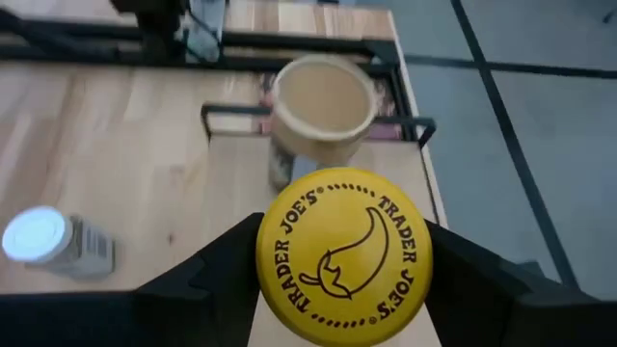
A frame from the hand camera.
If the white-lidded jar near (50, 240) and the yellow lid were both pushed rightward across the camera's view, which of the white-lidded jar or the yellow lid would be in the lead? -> The yellow lid.
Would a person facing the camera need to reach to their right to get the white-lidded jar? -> Yes.
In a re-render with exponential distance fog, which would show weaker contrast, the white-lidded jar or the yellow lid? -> The white-lidded jar.
